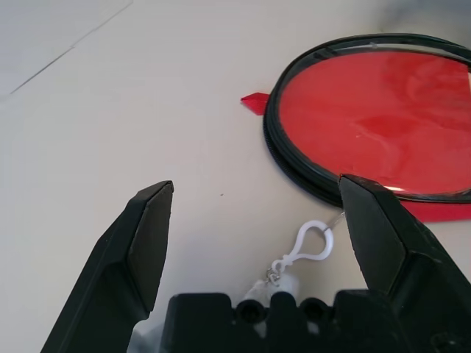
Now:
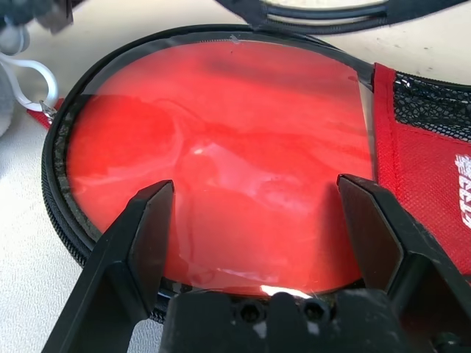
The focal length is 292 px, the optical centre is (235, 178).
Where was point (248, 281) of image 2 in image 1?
hidden
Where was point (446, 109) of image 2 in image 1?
out of view
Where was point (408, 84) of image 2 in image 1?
out of view
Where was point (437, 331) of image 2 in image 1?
on the gripper
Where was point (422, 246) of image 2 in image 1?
on the gripper
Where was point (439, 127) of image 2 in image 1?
out of view
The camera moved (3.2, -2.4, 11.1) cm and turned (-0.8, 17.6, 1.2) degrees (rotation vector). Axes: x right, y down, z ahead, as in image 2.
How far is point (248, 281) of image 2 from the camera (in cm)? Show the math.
Match in image 1: hidden, so can't triangulate
Depth by eye ≈ 10.9 cm
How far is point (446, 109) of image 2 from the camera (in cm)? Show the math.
Match in image 1: out of view, so can't triangulate
Depth by eye ≈ 15.9 cm
